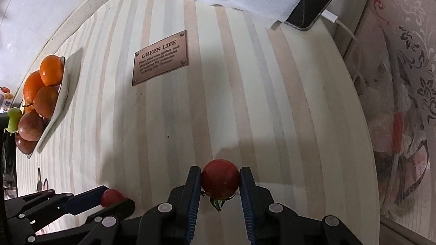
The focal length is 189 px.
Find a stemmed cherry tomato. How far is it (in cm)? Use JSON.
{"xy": [220, 178], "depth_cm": 10.9}
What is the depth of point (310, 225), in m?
0.066
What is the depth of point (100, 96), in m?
0.213
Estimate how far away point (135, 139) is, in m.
0.177
